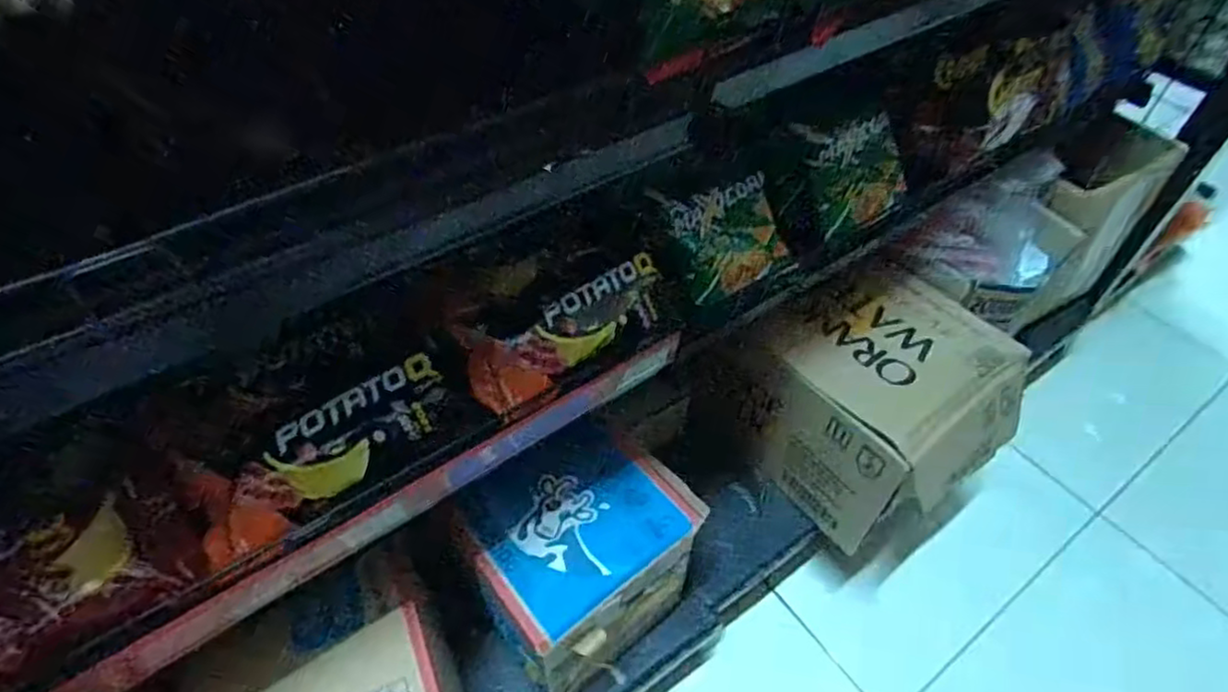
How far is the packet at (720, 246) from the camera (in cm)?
64.3
